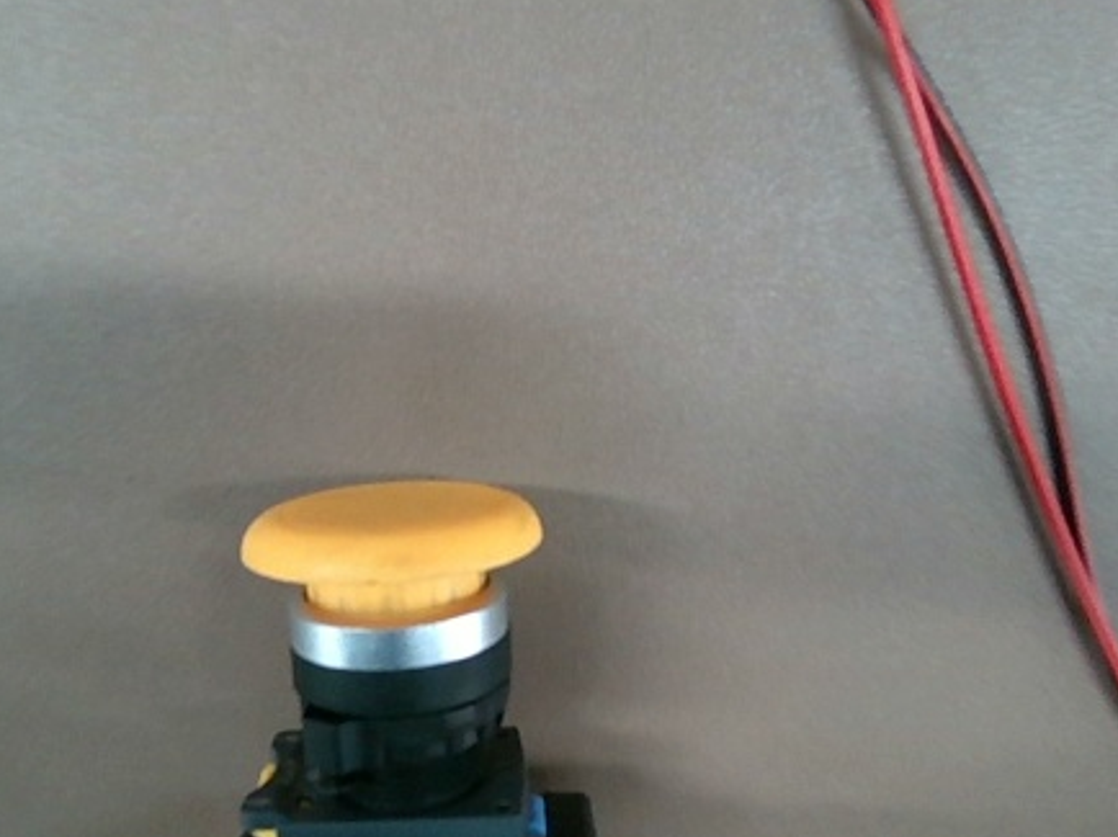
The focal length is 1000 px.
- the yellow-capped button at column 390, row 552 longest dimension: 4 cm
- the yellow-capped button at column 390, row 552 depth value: 12 cm
